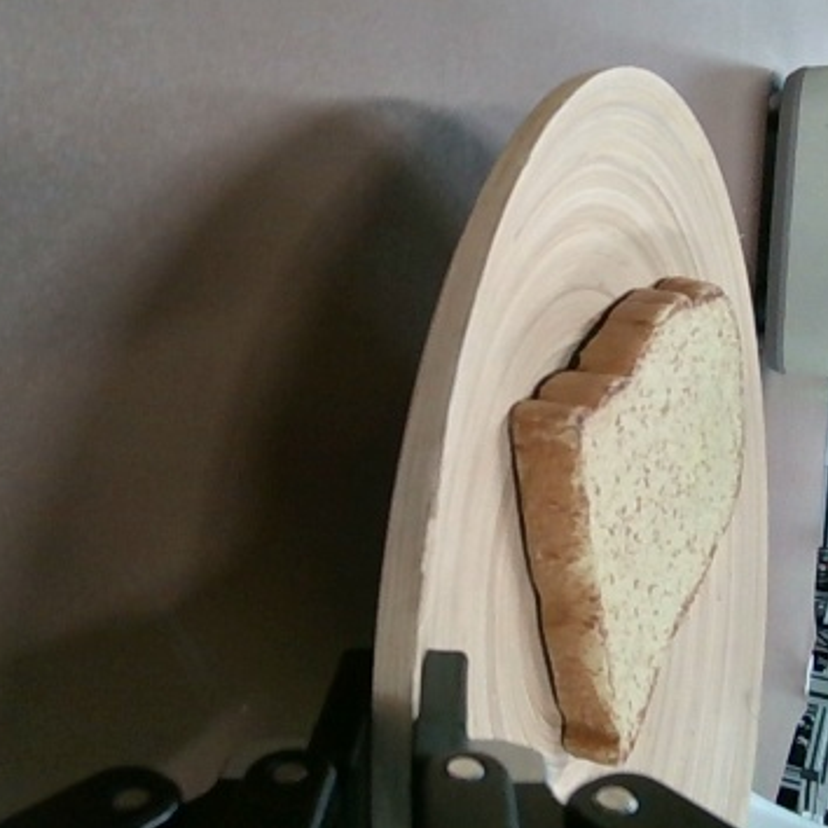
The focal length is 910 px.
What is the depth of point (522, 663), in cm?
22.1
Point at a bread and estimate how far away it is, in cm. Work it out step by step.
Location: (628, 445)
Edge pixels: (626, 295), (626, 756)
Size in pixels = 756 - 295 = 461 px
Physical size ≈ 12.3 cm
Distance from the camera = focal length * physical size / size in pixels = 910 * 12.3 / 461 = 24.3 cm
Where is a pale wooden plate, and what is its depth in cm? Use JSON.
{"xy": [602, 204], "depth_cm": 23.2}
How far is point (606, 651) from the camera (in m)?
0.226
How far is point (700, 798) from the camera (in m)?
0.324
